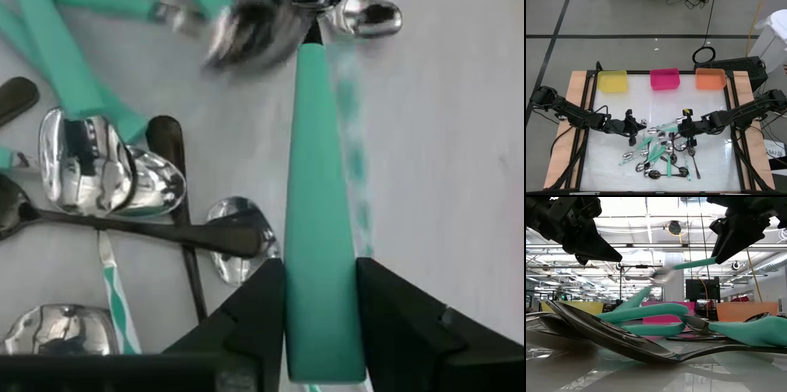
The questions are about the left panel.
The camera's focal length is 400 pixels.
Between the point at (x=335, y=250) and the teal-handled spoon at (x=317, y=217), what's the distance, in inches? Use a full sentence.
The actual distance between the point at (x=335, y=250) and the teal-handled spoon at (x=317, y=217) is close to 0.4 in.
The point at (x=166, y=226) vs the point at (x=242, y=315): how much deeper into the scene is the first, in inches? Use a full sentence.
From the camera, the point at (x=166, y=226) is more distant than the point at (x=242, y=315) by 5.4 in.
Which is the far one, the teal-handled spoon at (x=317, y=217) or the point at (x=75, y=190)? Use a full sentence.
Checking the teal-handled spoon at (x=317, y=217) against the point at (x=75, y=190), the farther from the camera turns out to be the point at (x=75, y=190).
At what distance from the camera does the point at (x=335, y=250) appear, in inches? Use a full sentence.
The distance between the lens and the point at (x=335, y=250) is 3.8 in.
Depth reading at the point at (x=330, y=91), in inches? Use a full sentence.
In this image, the depth of the point at (x=330, y=91) is roughly 4.9 in.
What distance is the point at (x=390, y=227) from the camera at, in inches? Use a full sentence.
From the look of it, the point at (x=390, y=227) is 9.8 in from the camera.
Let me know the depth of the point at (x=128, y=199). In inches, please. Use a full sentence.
Relative to the camera, the point at (x=128, y=199) sits at a depth of 7.9 in.
